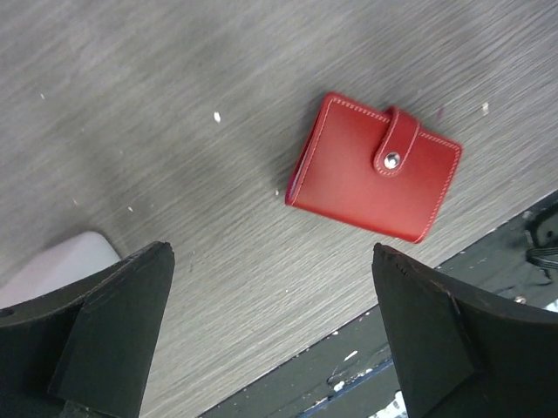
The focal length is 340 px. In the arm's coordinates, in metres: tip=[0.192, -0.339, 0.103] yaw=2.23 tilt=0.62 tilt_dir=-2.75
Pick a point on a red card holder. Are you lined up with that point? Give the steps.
Red card holder: pixel (372, 171)
Going straight down, the gripper lands at: (249, 203)
Offset right in the picture ≈ 0.076 m
Offset up in the picture ≈ 0.023 m
Picture right, in the arm's axes = (cos(yaw), sin(yaw)) = (cos(2.23), sin(2.23)) = (-0.612, 0.790)
Picture up, in the arm's axes = (-sin(yaw), cos(yaw)) = (-0.790, -0.612)
Move = offset right * picture right + offset up * picture up = 0.076 * (-0.612, 0.790) + 0.023 * (-0.790, -0.612) = (-0.065, 0.046) m
Target = tip + move = (0.192, -0.339) + (-0.065, 0.046) = (0.127, -0.293) m
Distance to move = sqrt((-0.065)^2 + 0.046^2) = 0.080 m
Lined up (within 0.02 m)? 0.080 >= 0.02, so no
